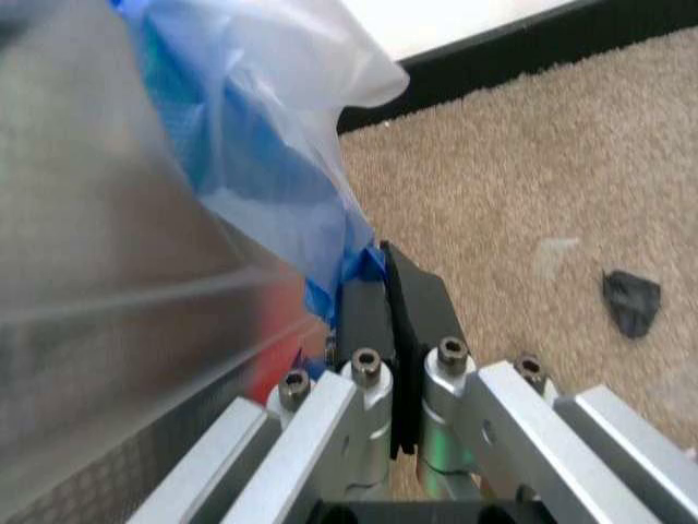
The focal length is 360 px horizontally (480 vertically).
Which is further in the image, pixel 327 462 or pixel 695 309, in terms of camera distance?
pixel 695 309

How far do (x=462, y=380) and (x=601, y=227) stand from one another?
0.283 meters

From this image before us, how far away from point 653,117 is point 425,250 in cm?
22.9

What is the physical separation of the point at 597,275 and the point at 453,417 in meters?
0.260

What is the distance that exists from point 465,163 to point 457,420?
310mm

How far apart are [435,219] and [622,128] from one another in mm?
184

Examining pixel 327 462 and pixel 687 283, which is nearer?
pixel 327 462

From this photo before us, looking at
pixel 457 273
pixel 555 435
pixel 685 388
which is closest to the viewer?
pixel 555 435

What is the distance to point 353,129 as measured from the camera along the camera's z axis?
1.391ft

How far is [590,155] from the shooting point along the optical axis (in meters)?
0.325

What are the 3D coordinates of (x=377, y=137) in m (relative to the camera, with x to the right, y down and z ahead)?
(0.039, -0.109, 0.410)

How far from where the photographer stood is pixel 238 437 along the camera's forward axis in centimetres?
7.1

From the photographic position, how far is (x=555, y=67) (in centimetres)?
37.7

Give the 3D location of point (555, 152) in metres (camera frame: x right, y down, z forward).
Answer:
(0.202, -0.079, 0.336)

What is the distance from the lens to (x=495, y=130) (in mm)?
367

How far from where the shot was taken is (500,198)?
13.09 inches

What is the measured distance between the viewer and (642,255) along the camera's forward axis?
27.4 cm

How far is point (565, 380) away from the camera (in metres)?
0.248

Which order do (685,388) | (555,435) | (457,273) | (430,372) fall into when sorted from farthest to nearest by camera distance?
(457,273), (685,388), (430,372), (555,435)

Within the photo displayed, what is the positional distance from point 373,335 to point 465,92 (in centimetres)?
36.0

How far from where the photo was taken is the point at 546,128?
0.351 meters

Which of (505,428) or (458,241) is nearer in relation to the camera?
(505,428)

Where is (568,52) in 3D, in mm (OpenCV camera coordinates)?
(236, -165, 368)
